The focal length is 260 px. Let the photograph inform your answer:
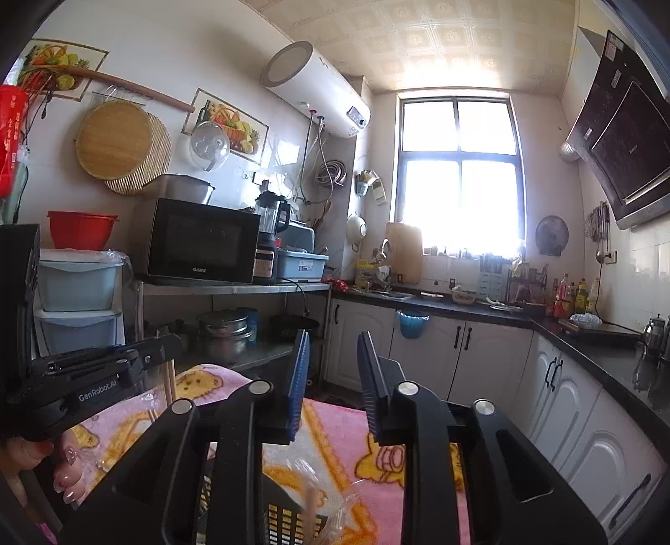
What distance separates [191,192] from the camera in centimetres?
77.4

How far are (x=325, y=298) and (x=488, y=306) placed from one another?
3.465 ft

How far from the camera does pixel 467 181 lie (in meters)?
1.834

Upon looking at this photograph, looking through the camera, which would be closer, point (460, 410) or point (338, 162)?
point (460, 410)

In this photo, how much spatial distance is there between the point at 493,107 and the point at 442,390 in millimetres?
2444

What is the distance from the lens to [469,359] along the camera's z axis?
3.995 ft

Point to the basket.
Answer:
(288, 520)

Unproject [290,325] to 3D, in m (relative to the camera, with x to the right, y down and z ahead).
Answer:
(-0.247, 0.291, 1.469)

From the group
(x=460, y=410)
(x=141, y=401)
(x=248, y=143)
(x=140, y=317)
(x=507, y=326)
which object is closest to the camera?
(x=460, y=410)

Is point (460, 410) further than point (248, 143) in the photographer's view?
No

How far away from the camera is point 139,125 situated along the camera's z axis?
2.413 feet

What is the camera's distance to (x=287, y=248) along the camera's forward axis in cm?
146.2

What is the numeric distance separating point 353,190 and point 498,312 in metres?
1.359

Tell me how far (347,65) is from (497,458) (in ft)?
8.376

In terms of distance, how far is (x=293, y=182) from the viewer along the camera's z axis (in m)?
1.751

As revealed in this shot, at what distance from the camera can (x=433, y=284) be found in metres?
1.868

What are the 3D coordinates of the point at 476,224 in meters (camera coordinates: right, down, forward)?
(1.144, -0.409, 1.795)

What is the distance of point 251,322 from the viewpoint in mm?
1227
